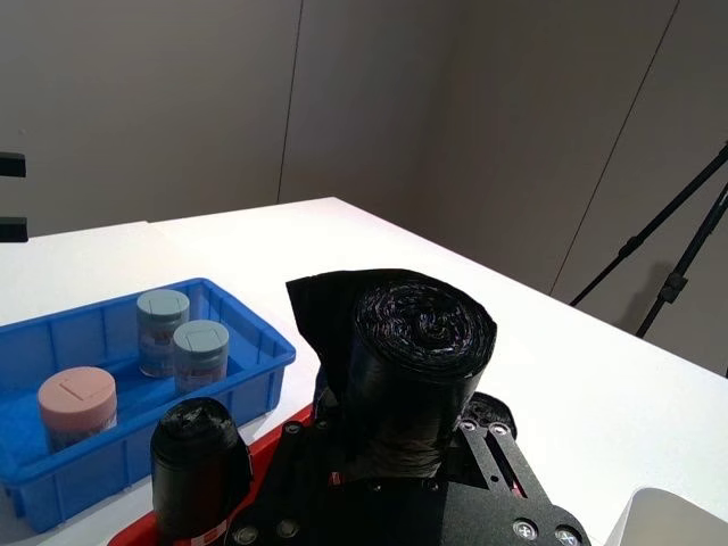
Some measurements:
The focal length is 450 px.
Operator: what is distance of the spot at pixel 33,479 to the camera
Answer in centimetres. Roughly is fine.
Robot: The depth is 28 centimetres.
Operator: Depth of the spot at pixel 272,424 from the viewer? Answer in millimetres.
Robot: It's about 437 millimetres away.
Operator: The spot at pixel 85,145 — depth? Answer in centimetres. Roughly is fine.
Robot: Its depth is about 128 centimetres.
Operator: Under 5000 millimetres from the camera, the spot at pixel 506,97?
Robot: yes
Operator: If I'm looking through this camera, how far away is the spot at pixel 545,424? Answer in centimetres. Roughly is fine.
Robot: Around 54 centimetres.
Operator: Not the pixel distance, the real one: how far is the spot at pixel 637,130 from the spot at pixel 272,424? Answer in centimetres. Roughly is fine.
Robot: Best guess: 177 centimetres.
